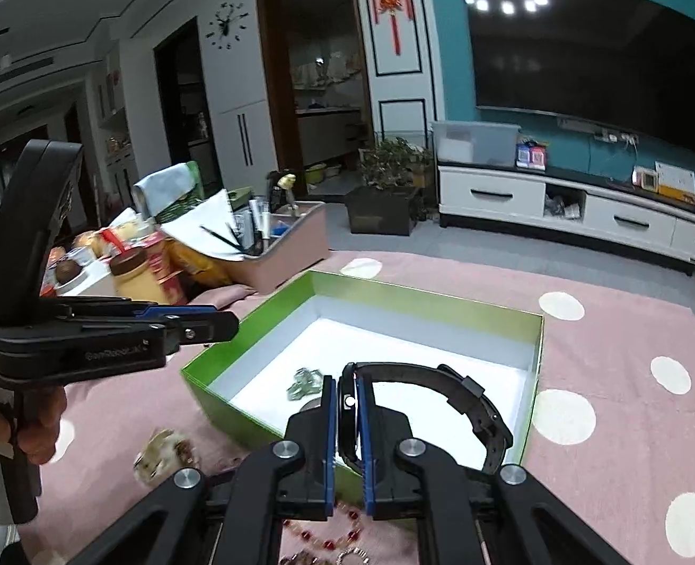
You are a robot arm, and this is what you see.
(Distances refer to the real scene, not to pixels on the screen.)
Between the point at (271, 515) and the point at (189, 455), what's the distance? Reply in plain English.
About 0.257 meters, straight-line.

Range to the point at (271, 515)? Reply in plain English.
Somewhere near 0.052 meters.

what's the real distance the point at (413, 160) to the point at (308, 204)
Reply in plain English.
Around 1.487 meters.

